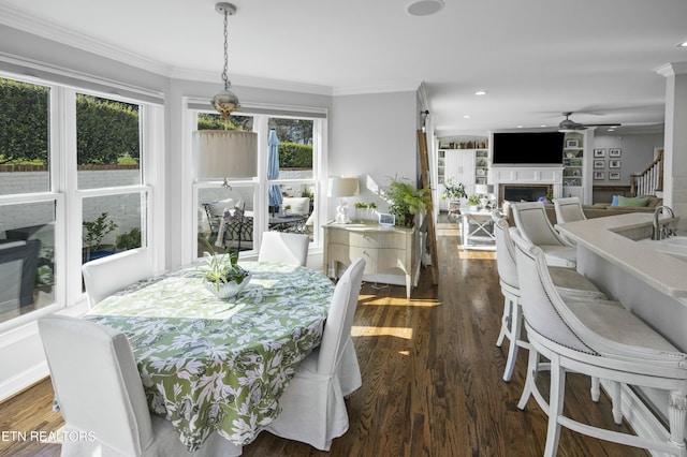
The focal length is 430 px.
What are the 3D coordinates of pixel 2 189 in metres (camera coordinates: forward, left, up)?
(2.81, 2.22, 0.26)

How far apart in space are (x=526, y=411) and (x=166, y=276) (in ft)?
7.62

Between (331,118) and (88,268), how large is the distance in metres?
3.56

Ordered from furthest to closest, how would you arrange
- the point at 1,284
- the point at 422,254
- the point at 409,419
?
the point at 422,254, the point at 1,284, the point at 409,419

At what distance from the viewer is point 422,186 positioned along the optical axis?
540 cm

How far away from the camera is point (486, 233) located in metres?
7.88

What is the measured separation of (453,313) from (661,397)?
2.23m

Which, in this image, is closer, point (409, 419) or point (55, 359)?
point (55, 359)

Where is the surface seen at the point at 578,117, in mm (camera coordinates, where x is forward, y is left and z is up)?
(8422, -4589, 2174)

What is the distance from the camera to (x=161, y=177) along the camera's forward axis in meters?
4.21

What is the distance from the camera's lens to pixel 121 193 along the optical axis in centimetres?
382

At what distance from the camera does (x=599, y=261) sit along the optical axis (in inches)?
112

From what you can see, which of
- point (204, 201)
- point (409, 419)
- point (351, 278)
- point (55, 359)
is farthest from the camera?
point (204, 201)

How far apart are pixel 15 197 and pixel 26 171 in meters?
0.22

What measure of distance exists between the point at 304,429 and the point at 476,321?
2.37 metres

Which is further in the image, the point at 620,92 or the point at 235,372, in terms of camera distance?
the point at 620,92

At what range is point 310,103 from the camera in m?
5.16

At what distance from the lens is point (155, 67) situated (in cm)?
402

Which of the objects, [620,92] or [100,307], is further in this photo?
[620,92]

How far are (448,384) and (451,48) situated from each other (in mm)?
2656

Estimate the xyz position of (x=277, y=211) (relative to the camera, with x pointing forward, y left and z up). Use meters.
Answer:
(5.15, 0.79, 0.20)

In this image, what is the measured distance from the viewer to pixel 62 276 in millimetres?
3262

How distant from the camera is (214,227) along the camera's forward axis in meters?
4.75
